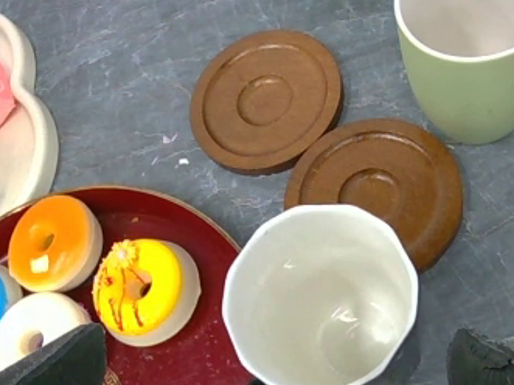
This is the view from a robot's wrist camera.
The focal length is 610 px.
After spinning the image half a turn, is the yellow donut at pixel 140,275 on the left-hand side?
no
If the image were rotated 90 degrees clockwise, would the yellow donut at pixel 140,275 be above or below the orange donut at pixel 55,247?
below
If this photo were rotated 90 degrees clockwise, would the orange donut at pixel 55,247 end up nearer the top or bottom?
top
